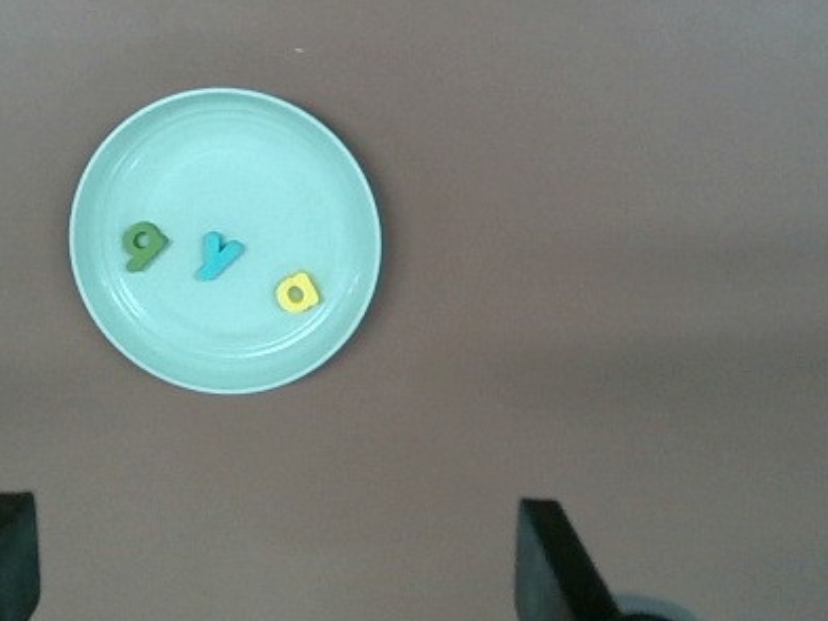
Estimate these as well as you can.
Figure out the distance from the fingertips to the blue plate located at (228, 165). Answer in centimetres. Answer: The fingertips are 37.8 cm from the blue plate located at (228, 165).
